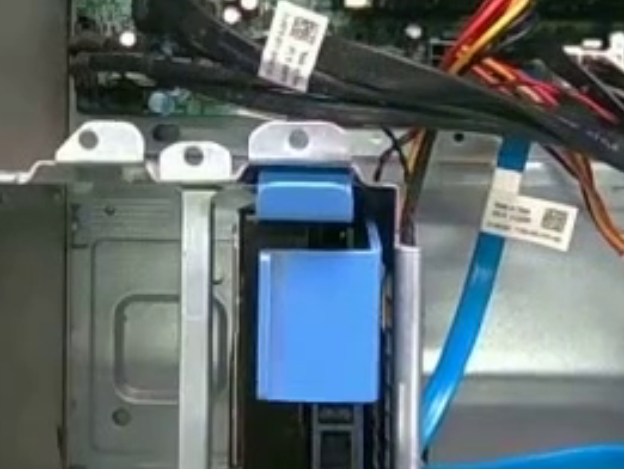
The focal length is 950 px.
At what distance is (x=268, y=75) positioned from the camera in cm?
23.5

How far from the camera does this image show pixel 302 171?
0.532ft

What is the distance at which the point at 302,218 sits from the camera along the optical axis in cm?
16.0

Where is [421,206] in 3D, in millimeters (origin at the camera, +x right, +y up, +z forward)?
(37, 9, 317)

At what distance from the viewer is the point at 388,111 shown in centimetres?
23.7

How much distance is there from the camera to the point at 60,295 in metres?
0.309

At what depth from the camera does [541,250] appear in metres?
0.320

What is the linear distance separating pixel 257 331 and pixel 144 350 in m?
0.160

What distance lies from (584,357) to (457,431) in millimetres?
49

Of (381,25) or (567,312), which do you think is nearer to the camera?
(381,25)

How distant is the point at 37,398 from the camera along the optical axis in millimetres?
276

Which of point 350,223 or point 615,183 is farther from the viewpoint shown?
point 615,183

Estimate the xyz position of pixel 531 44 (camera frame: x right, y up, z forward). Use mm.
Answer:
(62, 54, 266)

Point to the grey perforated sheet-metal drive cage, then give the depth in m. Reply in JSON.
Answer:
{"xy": [127, 317], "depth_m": 0.317}

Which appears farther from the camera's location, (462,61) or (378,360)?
(462,61)

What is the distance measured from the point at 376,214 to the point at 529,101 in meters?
0.089

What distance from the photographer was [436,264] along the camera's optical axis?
1.047 ft

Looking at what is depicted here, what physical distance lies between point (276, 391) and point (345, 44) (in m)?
0.098
